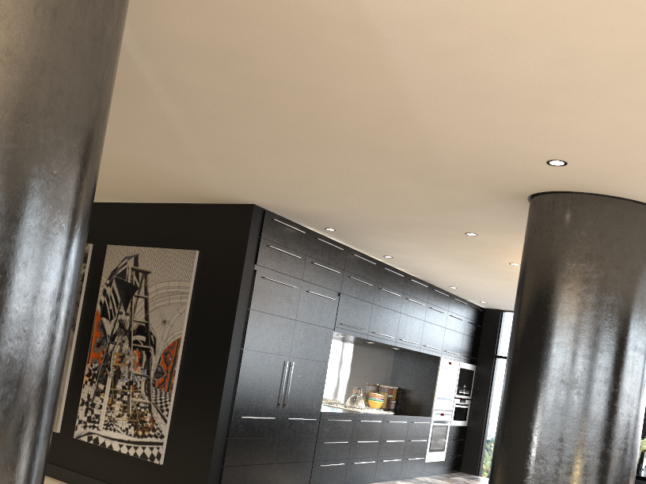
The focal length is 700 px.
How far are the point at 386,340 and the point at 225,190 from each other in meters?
3.26

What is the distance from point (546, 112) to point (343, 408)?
539 centimetres

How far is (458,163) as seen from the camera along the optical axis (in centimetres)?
400

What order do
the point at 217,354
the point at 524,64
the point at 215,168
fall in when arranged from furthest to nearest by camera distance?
the point at 217,354, the point at 215,168, the point at 524,64

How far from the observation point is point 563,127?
3270mm

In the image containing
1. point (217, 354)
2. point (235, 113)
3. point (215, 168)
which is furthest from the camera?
point (217, 354)

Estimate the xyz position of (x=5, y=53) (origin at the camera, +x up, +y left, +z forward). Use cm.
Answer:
(28, 47, 106)

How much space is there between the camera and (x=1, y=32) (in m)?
1.06

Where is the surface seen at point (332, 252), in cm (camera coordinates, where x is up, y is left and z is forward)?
(-11, -9, 691)

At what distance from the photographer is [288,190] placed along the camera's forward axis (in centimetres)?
523

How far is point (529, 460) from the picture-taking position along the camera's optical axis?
12.9 ft

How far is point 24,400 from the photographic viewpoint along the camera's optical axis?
1091 mm

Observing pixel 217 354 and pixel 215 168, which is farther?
pixel 217 354

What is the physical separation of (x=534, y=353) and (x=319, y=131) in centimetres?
177

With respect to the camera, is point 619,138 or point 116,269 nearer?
point 619,138

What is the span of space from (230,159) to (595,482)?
296 centimetres

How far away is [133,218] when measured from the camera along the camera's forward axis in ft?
21.7

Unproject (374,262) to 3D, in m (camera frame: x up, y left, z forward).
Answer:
(-0.22, -0.56, 7.66)

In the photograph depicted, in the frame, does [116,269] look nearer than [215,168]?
No

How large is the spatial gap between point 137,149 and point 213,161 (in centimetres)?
52

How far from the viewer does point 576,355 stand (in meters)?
4.01

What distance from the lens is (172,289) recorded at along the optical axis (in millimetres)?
6103

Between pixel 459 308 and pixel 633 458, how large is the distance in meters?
5.77
